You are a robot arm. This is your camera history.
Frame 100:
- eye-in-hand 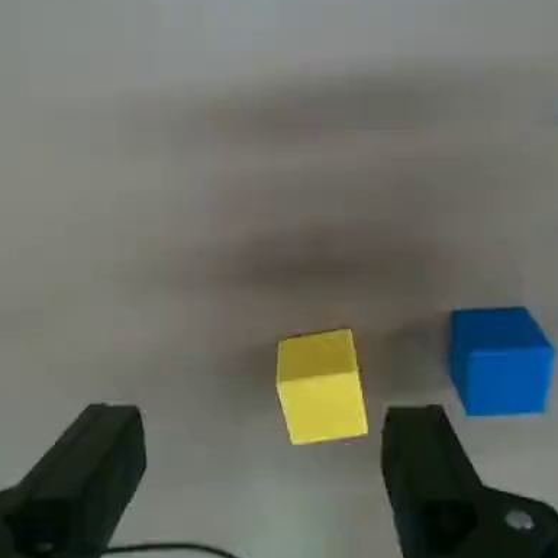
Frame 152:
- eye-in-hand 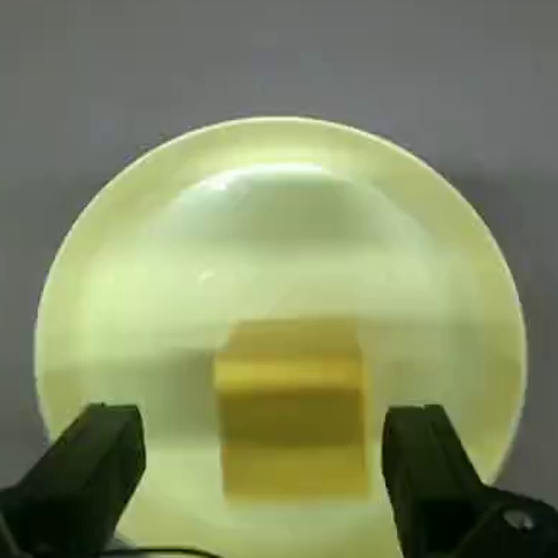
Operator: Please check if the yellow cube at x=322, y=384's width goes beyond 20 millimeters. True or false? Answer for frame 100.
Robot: true
